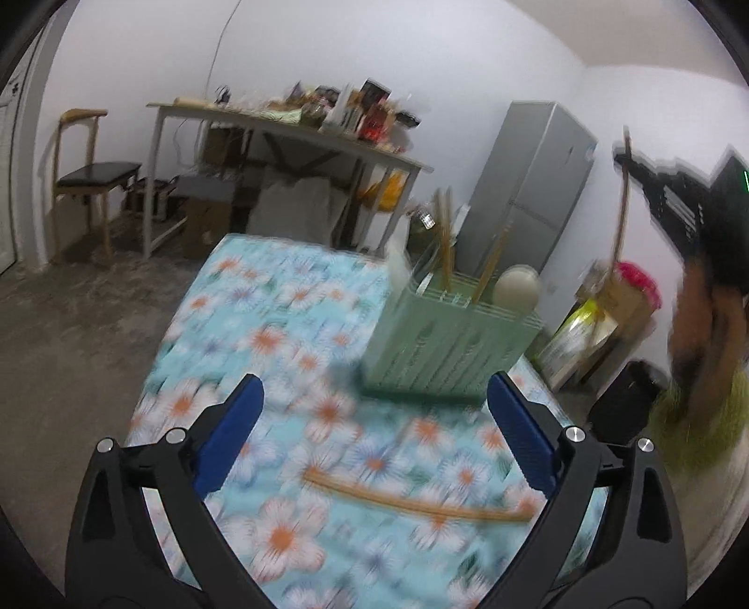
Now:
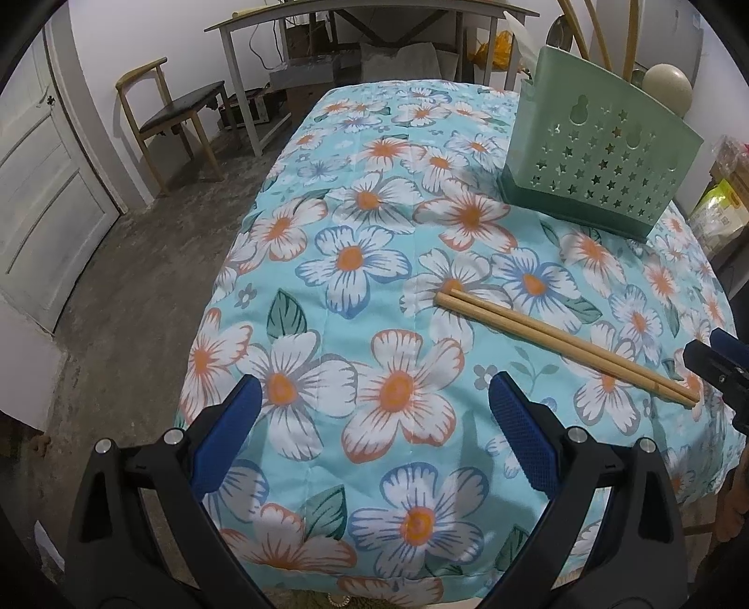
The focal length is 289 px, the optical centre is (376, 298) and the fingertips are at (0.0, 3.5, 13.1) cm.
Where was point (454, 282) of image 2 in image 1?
[314, 467]
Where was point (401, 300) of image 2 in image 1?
[279, 477]
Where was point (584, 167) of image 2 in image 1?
[424, 370]
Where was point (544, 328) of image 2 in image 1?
[382, 496]
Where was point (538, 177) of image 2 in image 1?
[385, 379]
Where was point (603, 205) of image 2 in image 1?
[439, 393]
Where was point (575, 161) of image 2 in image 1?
[416, 368]
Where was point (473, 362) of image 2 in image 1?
[332, 520]
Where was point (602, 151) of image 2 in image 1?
[442, 356]
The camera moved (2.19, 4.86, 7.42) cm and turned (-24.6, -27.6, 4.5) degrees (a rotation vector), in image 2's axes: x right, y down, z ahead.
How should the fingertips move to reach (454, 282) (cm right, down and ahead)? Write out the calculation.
Same point in image 1: (314, 467)
Lens distortion: too large to triangulate
Depth by eye ≈ 16.7 cm
Right of the camera = (x - centre x) · depth / focal length = (454 - 376) · 16.7 / 289 = 4.5 cm
Down from the camera = (y - centre y) · depth / focal length = (282 - 298) · 16.7 / 289 = -0.9 cm
From the fingertips = (right, down, depth) - fingertips = (4.5, -0.9, 16.7) - (0.0, 3.5, 13.1) = (4.5, -4.4, 3.6) cm
Between the fingers? no
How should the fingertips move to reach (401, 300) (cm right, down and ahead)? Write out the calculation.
Same point in image 1: (279, 477)
Lens distortion: too large to triangulate
Depth by eye ≈ 16.1 cm
Right of the camera = (x - centre x) · depth / focal length = (401 - 376) · 16.1 / 289 = 1.4 cm
Down from the camera = (y - centre y) · depth / focal length = (300 - 298) · 16.1 / 289 = 0.1 cm
From the fingertips = (right, down, depth) - fingertips = (1.4, 0.1, 16.1) - (0.0, 3.5, 13.1) = (1.4, -3.4, 3.0) cm
Between the fingers? no
